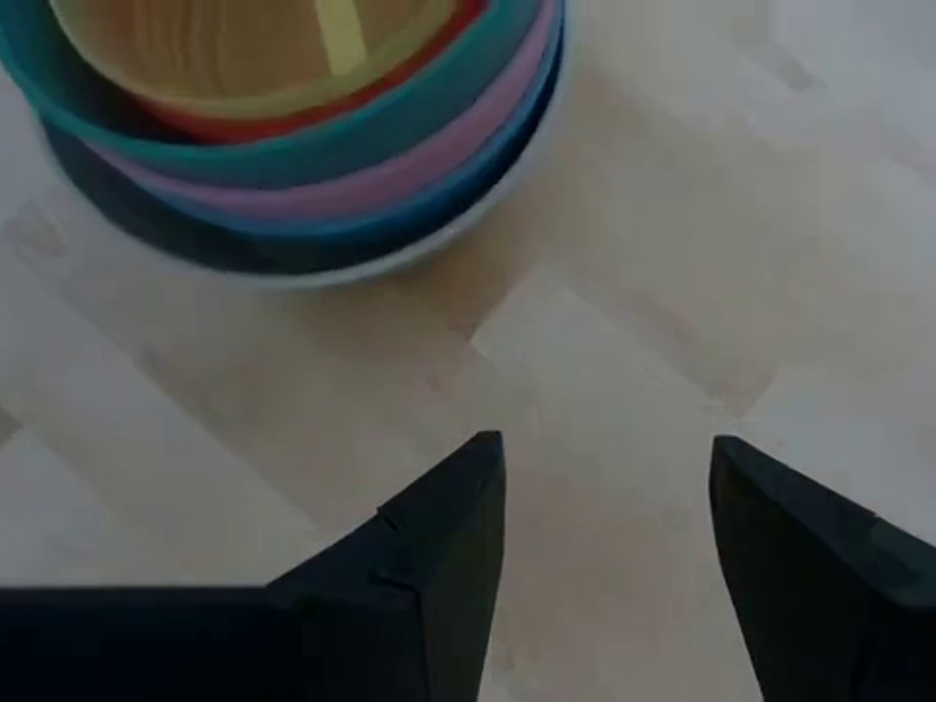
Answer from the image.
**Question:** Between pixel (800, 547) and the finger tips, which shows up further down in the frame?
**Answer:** pixel (800, 547)

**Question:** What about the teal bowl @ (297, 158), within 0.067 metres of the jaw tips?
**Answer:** no

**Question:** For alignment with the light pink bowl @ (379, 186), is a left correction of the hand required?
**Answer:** yes

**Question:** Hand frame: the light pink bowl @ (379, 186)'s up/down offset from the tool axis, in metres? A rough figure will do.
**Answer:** 0.04 metres up

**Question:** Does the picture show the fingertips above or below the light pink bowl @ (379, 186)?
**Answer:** below

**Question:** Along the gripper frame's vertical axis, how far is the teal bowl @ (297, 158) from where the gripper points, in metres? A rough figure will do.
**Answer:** 0.05 metres up

